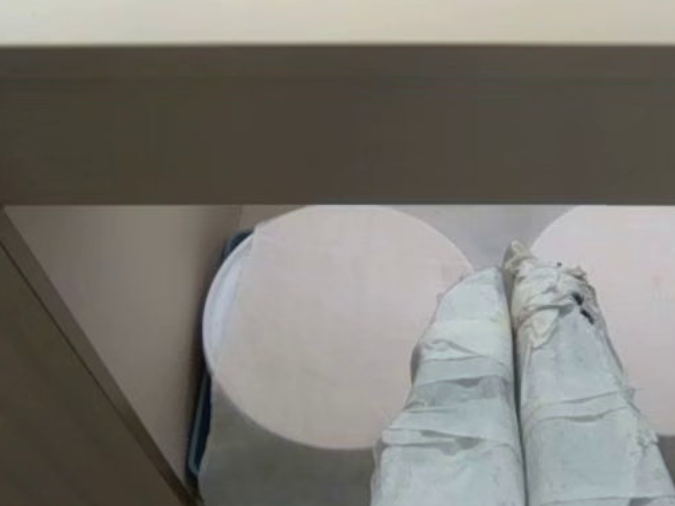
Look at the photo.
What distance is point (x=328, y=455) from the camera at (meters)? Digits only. 0.676
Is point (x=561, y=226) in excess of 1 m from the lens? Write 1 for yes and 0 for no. 0
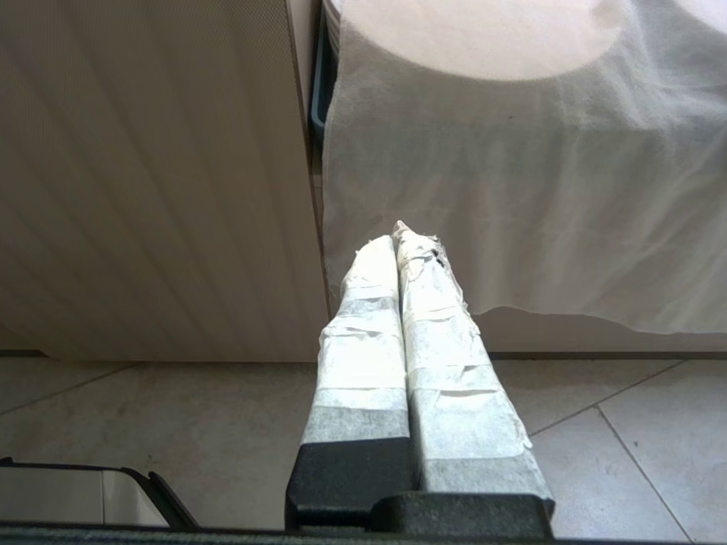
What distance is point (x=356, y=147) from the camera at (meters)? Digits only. 0.364
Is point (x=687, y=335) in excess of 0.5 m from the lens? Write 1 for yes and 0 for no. 1
